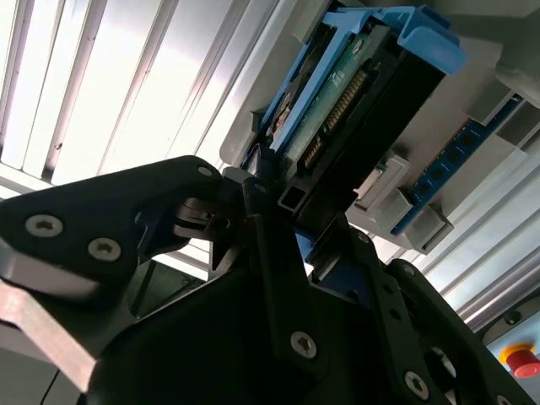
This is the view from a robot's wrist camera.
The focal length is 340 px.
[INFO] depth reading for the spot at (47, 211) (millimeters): 70
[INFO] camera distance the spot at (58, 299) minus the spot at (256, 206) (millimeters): -43
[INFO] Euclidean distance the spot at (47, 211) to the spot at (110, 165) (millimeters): 232
